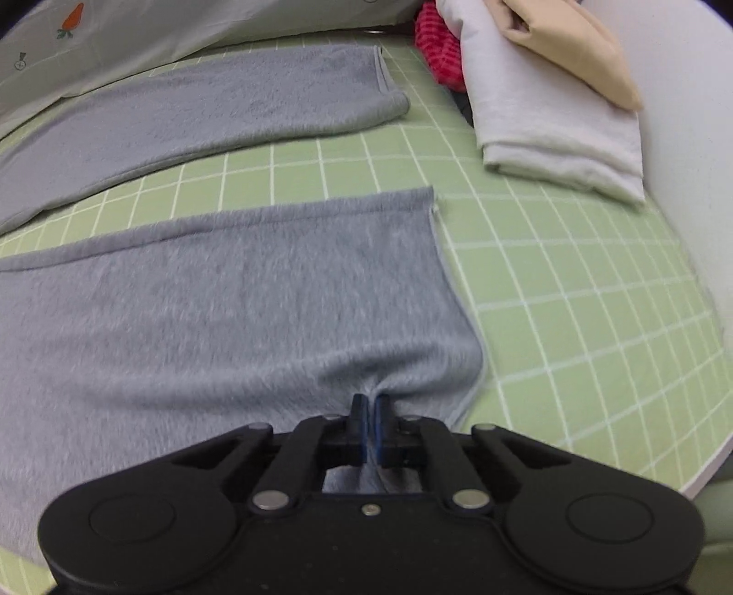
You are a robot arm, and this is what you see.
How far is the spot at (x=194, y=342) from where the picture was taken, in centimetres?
about 17.1 centimetres
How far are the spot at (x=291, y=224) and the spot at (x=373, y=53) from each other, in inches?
about 10.5 inches
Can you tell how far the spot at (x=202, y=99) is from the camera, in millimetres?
about 279 millimetres
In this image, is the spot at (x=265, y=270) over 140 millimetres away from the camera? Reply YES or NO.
YES
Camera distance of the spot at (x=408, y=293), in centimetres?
about 20.1 centimetres
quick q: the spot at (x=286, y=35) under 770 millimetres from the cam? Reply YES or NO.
YES
